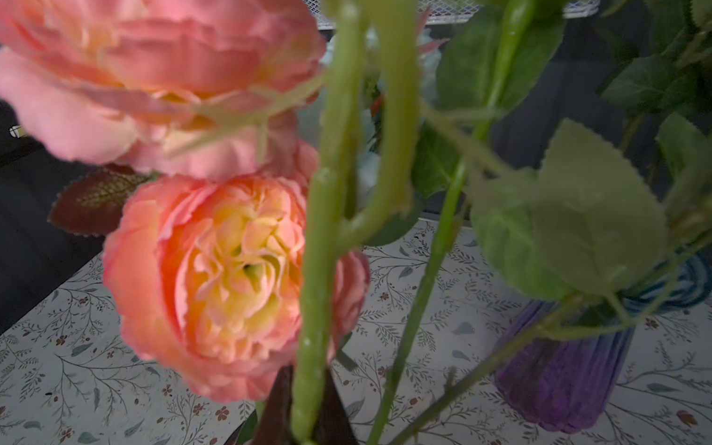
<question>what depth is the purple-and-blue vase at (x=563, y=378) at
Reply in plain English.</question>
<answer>The depth is 35.6 cm.</answer>
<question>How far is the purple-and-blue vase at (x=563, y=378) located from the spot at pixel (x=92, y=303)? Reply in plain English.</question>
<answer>About 70.4 cm.</answer>
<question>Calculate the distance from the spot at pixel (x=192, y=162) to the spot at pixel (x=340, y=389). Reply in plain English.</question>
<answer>About 42.7 cm, straight-line.</answer>
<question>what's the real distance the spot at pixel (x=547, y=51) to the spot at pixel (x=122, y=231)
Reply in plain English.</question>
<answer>Roughly 13.1 cm.</answer>
